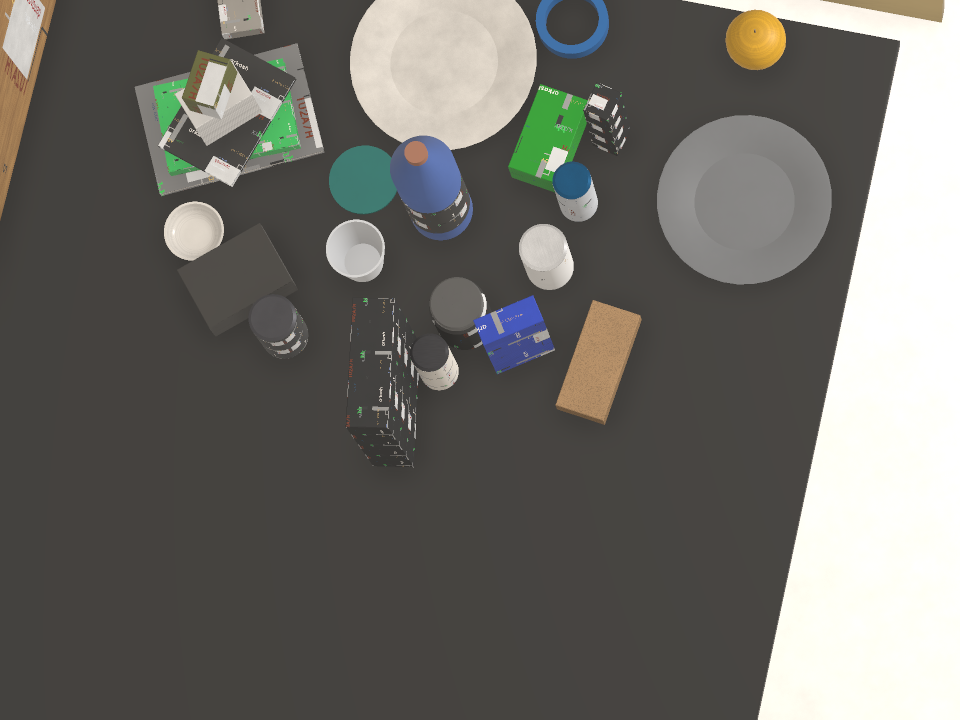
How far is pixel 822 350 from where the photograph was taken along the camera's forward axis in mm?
5327

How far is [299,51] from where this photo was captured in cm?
549.1

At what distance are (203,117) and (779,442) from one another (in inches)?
35.70

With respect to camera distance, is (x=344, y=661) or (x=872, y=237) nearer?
(x=344, y=661)

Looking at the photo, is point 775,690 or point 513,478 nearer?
point 513,478

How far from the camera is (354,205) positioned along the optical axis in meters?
5.433

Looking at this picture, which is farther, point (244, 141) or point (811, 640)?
point (811, 640)

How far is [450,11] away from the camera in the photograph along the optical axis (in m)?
5.477

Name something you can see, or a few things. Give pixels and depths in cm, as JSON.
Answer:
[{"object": "box", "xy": [514, 334], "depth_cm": 519.0}, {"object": "coaster", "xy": [362, 180], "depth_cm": 543.9}]

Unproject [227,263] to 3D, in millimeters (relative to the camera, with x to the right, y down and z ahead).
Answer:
(-349, -134, 5382)

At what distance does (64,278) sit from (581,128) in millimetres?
755

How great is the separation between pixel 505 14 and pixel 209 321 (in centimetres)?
60.2

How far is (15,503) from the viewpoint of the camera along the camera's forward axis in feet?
17.706

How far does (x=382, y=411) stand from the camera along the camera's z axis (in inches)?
199.92

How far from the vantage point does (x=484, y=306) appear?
527.6 centimetres

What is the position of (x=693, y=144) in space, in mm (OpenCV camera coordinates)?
(296, -299, 5390)

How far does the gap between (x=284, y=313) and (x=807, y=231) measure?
72.8cm

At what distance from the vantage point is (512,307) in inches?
204.26
